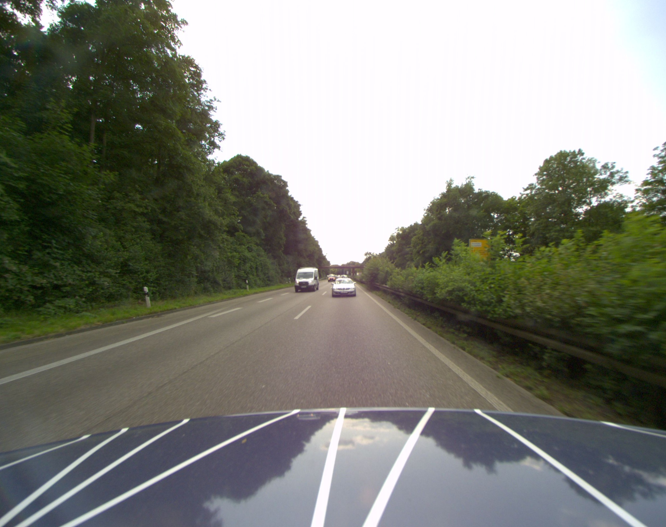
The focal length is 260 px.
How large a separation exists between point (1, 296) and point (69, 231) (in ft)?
13.6

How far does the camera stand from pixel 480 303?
4822mm

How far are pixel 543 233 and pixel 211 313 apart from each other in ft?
108

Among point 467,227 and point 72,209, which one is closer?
point 72,209

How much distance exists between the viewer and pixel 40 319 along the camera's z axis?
31.7 feet

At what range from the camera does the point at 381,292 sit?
808 inches

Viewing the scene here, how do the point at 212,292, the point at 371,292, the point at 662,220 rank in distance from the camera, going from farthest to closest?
the point at 662,220
the point at 371,292
the point at 212,292

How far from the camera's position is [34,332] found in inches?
317

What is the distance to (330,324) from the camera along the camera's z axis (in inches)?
352

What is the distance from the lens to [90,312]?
38.6 feet

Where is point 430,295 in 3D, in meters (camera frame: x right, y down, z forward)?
(2.89, 0.94, 7.52)

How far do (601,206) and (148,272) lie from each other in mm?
40265

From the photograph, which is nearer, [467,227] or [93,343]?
[93,343]

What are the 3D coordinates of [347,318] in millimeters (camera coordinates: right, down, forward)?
(582, 2143, 9904)

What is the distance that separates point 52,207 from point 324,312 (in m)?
11.3

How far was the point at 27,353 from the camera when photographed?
261 inches

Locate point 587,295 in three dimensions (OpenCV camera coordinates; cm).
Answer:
(333, 42, 325)

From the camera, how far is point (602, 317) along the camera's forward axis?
277 centimetres

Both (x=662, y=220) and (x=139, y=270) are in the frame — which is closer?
(x=139, y=270)

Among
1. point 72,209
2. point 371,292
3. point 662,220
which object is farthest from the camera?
point 662,220

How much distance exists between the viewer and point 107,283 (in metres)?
12.4

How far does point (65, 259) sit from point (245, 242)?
23.4m

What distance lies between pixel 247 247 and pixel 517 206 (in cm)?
3820
